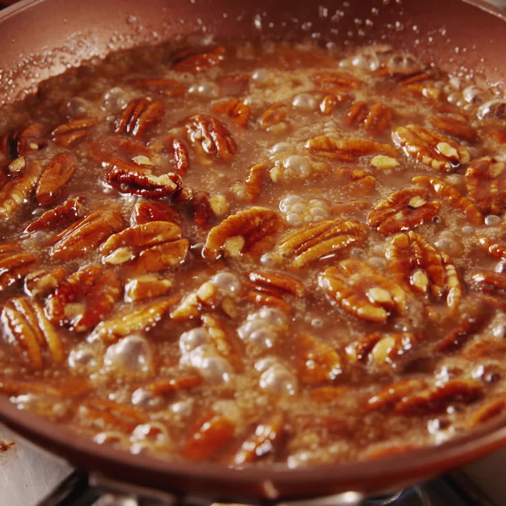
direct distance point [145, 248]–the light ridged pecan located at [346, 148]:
9 centimeters.
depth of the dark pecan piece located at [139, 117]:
39 centimeters.
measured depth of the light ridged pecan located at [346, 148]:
38 centimeters.
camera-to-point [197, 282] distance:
33 centimeters.
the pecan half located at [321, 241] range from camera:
34 centimeters.
